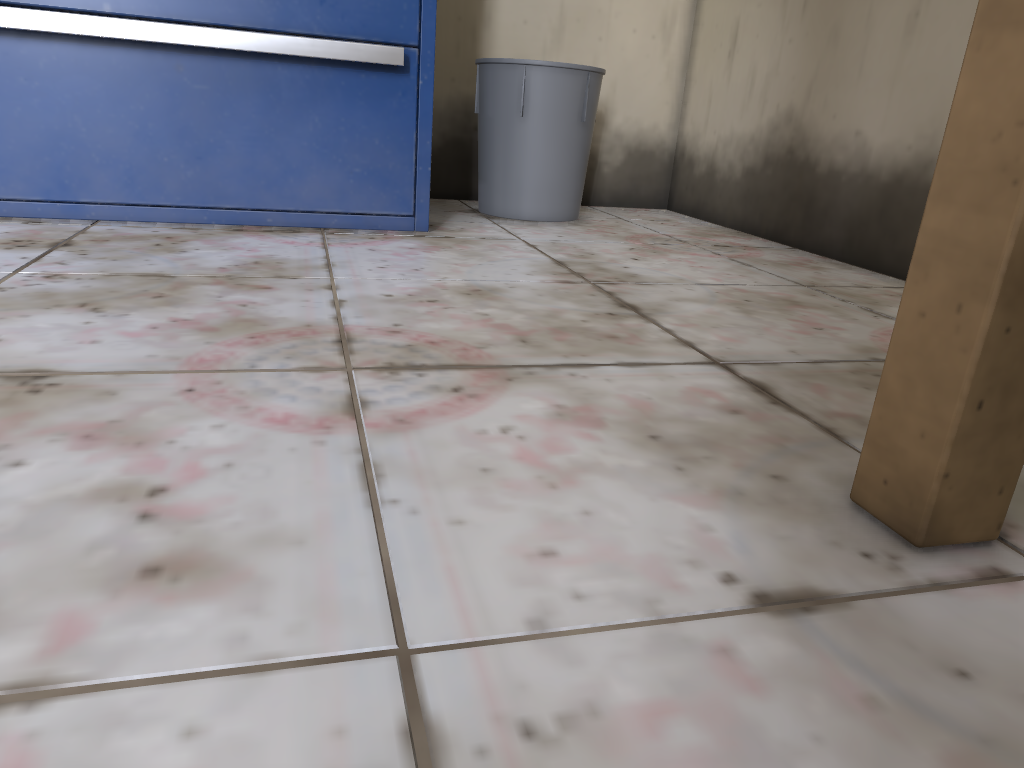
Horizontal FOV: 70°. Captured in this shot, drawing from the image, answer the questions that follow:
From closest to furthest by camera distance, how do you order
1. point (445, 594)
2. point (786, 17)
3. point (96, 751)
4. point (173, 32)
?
point (96, 751) → point (445, 594) → point (173, 32) → point (786, 17)

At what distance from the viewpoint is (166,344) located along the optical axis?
0.550m

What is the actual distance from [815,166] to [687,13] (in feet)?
1.896

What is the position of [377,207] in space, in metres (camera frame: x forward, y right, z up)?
(1.111, -0.203, 0.266)

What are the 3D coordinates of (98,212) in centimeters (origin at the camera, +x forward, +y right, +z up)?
(101.6, -57.0, 23.6)

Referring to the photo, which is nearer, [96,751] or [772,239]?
[96,751]

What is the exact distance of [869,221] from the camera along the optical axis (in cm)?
111.9

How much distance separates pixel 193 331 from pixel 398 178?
1.936 ft

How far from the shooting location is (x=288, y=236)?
101.9 centimetres

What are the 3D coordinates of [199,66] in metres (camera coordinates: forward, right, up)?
(0.987, -0.418, 0.425)

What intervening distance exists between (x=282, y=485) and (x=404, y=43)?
0.864 m

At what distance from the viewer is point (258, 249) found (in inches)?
36.10

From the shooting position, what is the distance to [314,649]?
25.6cm

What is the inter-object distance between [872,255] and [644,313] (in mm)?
560

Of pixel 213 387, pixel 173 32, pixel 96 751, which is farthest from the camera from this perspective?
pixel 173 32

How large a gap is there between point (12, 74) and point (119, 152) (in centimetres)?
14.4

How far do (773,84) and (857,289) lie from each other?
0.560m

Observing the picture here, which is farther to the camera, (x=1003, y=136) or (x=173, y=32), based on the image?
(x=173, y=32)

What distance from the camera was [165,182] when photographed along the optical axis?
102.4 cm

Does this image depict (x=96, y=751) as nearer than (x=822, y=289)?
Yes

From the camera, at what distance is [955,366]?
32.5 cm

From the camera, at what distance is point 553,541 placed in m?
0.333

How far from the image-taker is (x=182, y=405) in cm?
44.6
